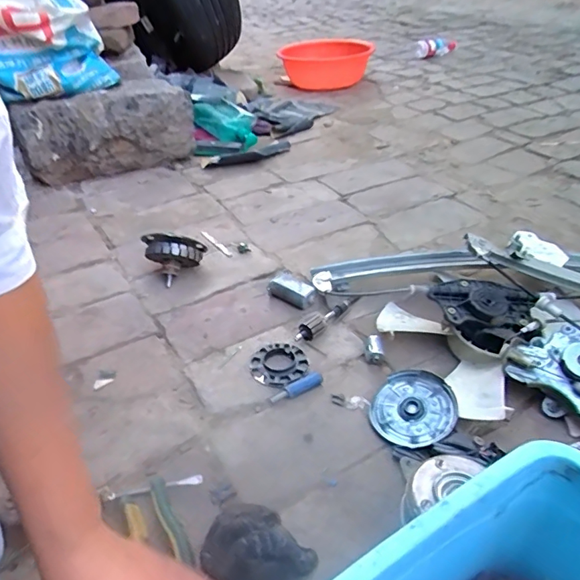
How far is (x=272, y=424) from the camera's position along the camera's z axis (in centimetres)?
56.5

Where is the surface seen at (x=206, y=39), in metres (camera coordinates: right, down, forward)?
(-0.281, -0.846, 1.591)

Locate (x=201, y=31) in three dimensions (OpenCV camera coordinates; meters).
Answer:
(-0.293, -0.853, 1.555)

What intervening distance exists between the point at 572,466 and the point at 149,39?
75.27 inches

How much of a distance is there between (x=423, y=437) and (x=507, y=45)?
2.194 meters

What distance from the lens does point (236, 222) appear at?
96.8 cm

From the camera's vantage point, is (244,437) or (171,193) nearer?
(244,437)

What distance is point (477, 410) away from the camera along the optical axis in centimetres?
52.8

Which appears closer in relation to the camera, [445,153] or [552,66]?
[445,153]

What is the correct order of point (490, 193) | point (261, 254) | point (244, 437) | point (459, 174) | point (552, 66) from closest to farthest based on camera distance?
point (244, 437) < point (261, 254) < point (490, 193) < point (459, 174) < point (552, 66)

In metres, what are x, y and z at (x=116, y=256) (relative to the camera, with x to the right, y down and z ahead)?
(-0.322, -0.063, 0.876)

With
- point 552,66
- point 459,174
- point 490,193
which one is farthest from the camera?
point 552,66

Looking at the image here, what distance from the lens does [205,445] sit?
0.541 metres

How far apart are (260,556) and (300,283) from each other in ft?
1.359

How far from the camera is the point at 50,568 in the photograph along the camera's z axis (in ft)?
1.041

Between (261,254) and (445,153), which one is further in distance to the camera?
(445,153)

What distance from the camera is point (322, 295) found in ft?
2.416

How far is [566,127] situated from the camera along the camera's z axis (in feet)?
4.118

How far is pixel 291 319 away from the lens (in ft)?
2.323

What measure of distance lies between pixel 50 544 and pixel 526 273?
2.107 feet

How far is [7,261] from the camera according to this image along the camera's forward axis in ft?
1.001

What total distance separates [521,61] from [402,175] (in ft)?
3.978

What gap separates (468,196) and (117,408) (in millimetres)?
830
